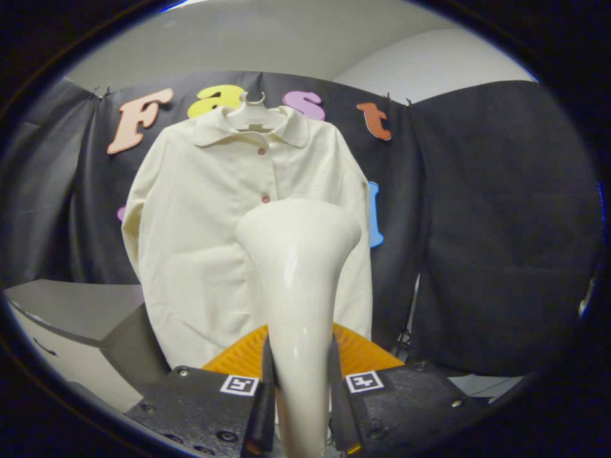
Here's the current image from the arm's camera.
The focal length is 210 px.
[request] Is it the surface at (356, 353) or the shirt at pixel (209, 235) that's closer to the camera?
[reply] surface at (356, 353)
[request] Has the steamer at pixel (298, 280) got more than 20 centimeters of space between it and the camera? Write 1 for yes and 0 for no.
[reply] 0
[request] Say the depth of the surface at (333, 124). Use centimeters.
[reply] 78.4
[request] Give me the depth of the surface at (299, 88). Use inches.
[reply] 29.4
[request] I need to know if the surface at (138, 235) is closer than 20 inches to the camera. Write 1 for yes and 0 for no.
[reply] 1
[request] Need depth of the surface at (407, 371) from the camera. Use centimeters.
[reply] 6.0
